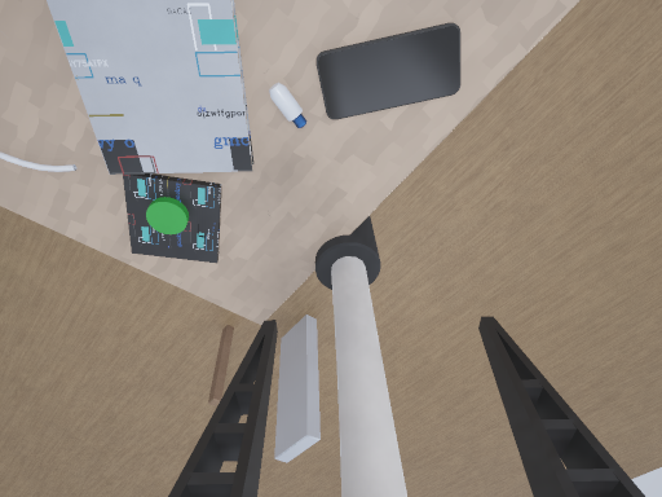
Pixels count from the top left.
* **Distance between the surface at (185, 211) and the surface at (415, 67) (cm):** 30.6 centimeters
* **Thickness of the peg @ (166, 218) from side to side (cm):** 4.8 centimeters
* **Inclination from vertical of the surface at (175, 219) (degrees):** 90 degrees
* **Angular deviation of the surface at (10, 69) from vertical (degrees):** 90 degrees
